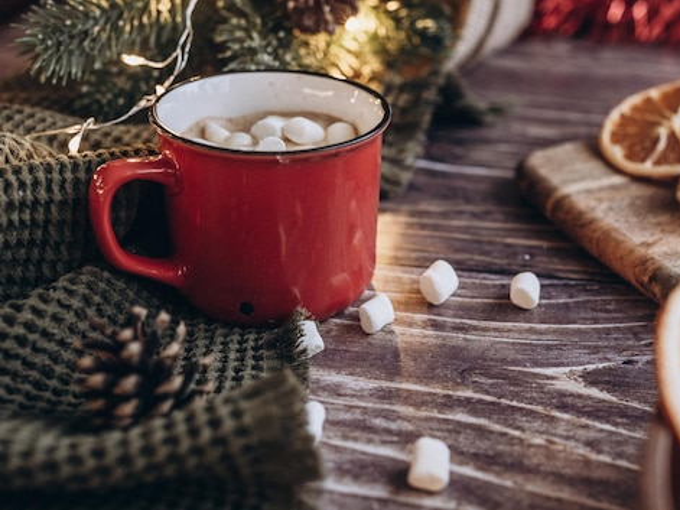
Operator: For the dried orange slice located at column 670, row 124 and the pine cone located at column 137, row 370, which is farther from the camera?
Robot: the dried orange slice
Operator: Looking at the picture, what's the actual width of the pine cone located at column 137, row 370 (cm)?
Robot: about 4.1 centimeters
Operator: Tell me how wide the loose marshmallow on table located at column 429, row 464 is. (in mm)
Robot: about 11 millimeters
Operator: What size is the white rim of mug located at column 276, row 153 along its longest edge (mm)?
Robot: about 85 millimeters
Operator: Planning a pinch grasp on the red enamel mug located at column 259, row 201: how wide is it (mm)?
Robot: about 101 millimeters
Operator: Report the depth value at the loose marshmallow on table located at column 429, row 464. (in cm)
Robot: about 40.9 centimeters
